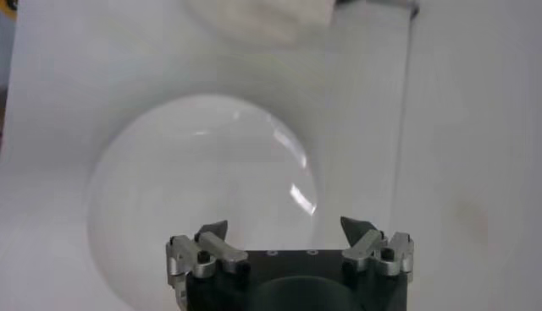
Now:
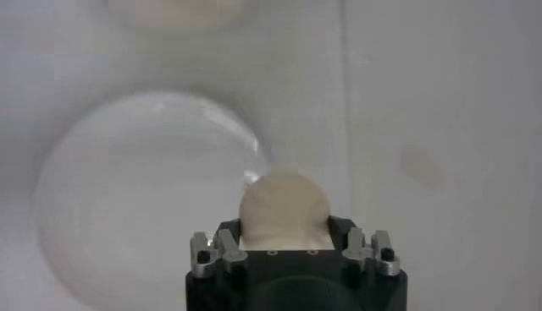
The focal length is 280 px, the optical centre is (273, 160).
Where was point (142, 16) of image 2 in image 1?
[217, 22]
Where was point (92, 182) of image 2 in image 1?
[144, 177]
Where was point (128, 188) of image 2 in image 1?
[176, 188]
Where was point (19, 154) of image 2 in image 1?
[84, 139]
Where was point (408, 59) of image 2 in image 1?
[474, 99]
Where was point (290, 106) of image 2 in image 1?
[345, 129]
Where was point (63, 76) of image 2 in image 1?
[135, 70]
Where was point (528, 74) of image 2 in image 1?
out of view
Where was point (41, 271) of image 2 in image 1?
[82, 257]
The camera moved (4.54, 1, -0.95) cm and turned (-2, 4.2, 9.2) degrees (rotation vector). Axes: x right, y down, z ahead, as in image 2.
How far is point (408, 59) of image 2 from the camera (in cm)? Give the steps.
Same point in image 1: (474, 99)
Lens distortion: small
Without the rotation = (474, 99) rotated by (2, -4.2, -9.2) degrees = (434, 63)
Parallax in x = 434 − 408 = 26 px
Pixels from centre = 434 − 273 = 161 px
Depth = (focal length × move right − pixels from centre × move ahead) ÷ parallax = (280 × 4.54 − 161 × (-0.95)) ÷ 26 = (1271.2 − (-152.95)) ÷ 26 = 1424.15 ÷ 26 = 54.8 cm
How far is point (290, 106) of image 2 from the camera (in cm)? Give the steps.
Same point in image 1: (345, 129)
Lens distortion: small
Without the rotation = (345, 129) rotated by (2, -4.2, -9.2) degrees = (317, 110)
Parallax in x = 317 − 290 = 27 px
Pixels from centre = 317 − 273 = 44 px
Depth = (focal length × move right − pixels from centre × move ahead) ÷ parallax = (280 × 4.54 − 44 × (-0.95)) ÷ 27 = (1271.2 − (-41.8)) ÷ 27 = 1313 ÷ 27 = 48.6 cm
